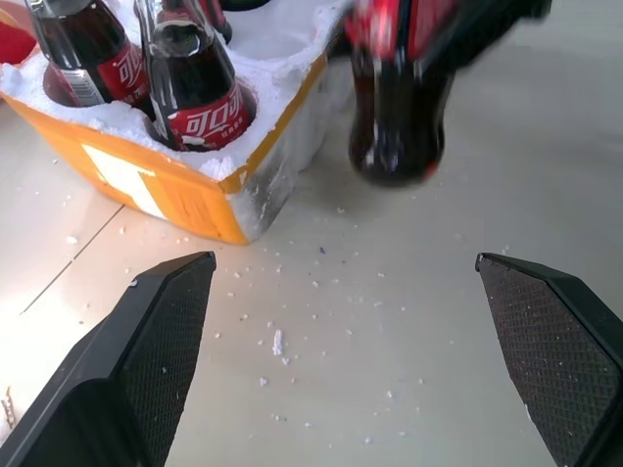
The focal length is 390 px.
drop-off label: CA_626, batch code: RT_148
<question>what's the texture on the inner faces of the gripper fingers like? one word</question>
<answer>textured</answer>
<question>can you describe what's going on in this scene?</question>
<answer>an open gripper is over a pale surface scattered with little white crumbs. at the top left there's an orange-sided box with white foam holding dark bottles with red labels. another dark bottle, a bit blurry, is near the top, held by something dark.</answer>
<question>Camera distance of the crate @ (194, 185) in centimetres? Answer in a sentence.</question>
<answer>The range from the camera to the crate @ (194, 185) is 21.9 centimeters.</answer>
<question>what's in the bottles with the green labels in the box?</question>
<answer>the labels are red, not green; the liquid looks like dark cola.</answer>
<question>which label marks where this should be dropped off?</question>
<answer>it should be dropped off at CA_626.</answer>
